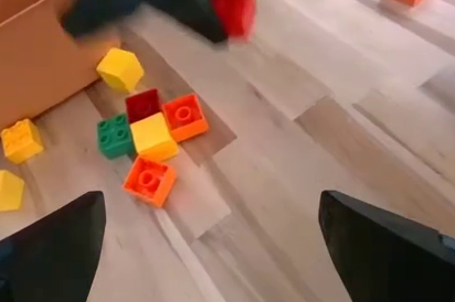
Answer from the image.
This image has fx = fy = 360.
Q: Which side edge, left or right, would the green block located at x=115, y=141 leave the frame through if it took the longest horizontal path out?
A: Right.
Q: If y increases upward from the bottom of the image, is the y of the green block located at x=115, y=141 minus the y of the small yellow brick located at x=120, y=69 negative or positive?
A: Negative.
